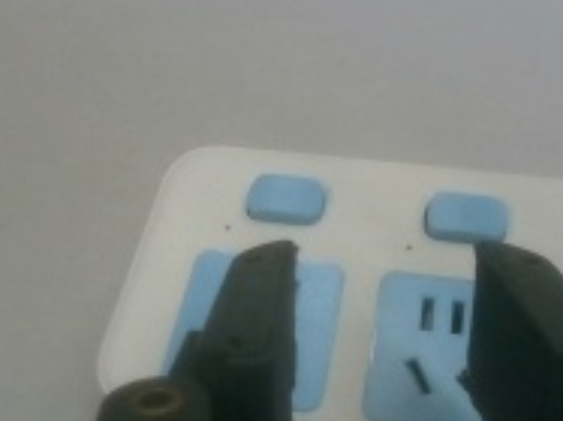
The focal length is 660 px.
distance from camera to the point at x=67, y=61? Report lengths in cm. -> 23.5
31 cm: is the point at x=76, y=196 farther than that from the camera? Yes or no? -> No.
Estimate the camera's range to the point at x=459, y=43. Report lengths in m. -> 0.222
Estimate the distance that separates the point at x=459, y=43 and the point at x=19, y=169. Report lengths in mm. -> 149
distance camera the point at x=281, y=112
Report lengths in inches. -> 8.4
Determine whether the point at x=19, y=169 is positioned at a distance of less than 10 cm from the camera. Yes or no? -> No.
